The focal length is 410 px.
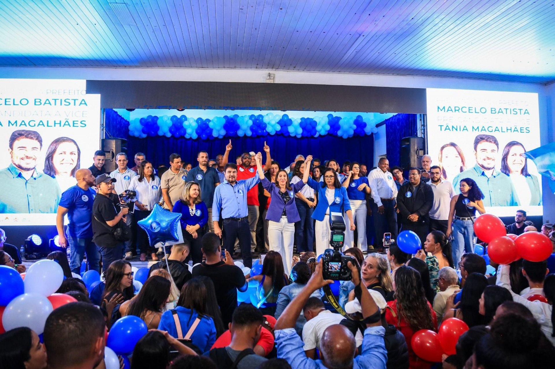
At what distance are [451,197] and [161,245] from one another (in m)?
4.27

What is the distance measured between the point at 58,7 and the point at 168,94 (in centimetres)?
215

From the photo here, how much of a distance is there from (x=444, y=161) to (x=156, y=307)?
21.2ft

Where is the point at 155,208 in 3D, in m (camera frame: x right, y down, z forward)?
(-1.24, 0.24, 4.18)

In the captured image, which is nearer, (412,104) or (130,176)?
(130,176)

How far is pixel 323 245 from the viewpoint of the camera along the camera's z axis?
584 cm

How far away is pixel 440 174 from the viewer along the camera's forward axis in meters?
6.53

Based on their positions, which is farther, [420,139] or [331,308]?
[420,139]

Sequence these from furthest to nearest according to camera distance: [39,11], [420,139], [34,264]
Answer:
[420,139]
[39,11]
[34,264]

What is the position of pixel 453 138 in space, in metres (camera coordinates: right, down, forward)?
(3.23, -0.84, 7.50)

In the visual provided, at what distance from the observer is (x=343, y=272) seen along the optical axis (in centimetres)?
177

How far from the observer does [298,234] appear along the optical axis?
6.34 meters

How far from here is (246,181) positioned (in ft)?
18.2

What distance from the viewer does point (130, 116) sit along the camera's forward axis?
953 cm

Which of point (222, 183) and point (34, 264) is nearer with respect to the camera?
point (34, 264)

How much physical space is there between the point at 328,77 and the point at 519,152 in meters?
3.92

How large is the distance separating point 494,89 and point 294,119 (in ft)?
13.7

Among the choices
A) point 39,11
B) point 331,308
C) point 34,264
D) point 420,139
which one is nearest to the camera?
point 34,264

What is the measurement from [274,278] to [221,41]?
4135 millimetres

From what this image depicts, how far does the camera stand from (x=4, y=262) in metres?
2.96

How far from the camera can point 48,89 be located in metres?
6.67

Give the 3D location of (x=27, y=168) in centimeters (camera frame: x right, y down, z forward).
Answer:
(-404, -26, 663)

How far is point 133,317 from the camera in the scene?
207 centimetres
